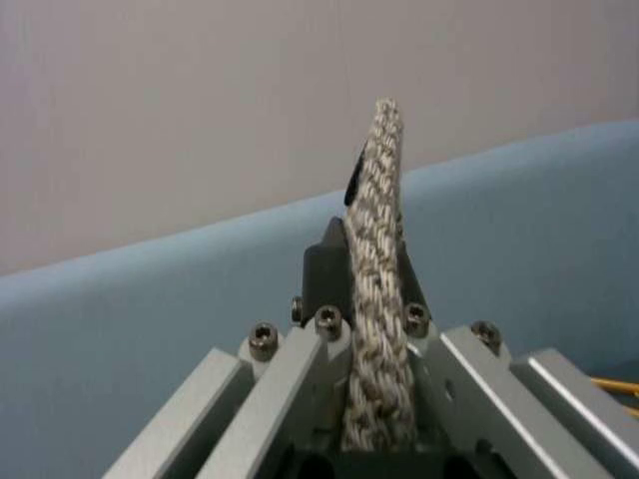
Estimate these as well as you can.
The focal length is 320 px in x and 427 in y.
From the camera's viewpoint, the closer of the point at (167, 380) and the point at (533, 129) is the point at (167, 380).
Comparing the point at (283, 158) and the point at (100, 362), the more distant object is the point at (283, 158).
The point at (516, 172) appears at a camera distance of 624 mm.
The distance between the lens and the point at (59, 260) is 671 mm.
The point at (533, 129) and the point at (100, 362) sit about 997 mm from each other.
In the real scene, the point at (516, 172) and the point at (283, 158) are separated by 473 mm, point to point.
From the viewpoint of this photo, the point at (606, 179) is 640 mm away.
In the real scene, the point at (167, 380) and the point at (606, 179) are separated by 905 mm, point to point.
